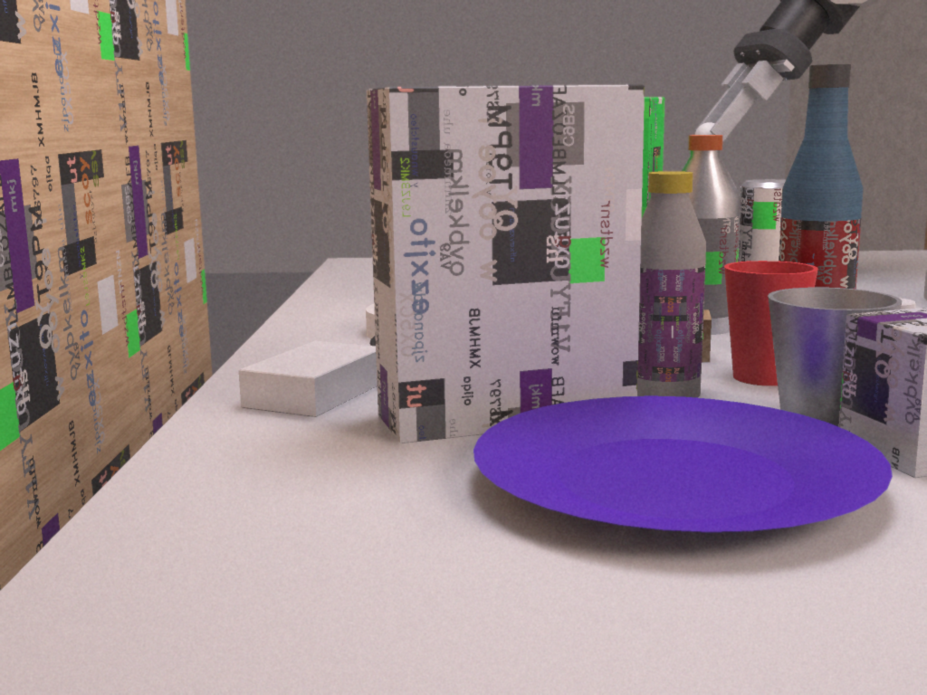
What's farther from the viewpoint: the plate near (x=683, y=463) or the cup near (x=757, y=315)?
The cup

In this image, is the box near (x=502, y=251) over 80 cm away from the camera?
No

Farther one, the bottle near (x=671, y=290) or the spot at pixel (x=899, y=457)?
The bottle near (x=671, y=290)

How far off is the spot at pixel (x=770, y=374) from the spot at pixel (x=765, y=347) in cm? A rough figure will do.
2 cm

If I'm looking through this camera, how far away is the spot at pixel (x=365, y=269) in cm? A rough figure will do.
135 cm

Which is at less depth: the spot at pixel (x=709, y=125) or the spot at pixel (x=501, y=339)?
The spot at pixel (x=501, y=339)

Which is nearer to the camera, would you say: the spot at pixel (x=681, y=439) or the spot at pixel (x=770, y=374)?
The spot at pixel (x=681, y=439)

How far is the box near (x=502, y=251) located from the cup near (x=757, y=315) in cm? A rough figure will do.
22 cm

